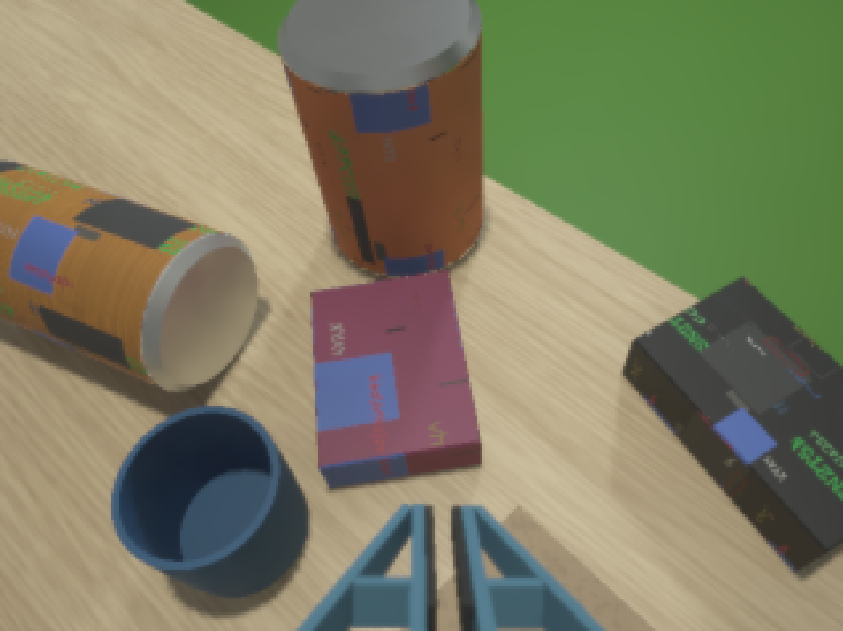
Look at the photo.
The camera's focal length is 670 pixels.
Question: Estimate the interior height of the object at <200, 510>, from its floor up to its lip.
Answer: 4.6 cm

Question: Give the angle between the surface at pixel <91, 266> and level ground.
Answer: 21 degrees

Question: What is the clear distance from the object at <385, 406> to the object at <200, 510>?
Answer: 0.9 cm

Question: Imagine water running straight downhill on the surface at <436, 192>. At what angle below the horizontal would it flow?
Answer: 90 degrees

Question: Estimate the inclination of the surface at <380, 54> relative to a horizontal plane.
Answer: 0 degrees

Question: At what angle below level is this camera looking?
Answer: 56 degrees

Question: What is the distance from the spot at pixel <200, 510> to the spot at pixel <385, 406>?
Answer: 8.1 cm

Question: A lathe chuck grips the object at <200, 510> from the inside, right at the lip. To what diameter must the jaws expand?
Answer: 4.8 cm

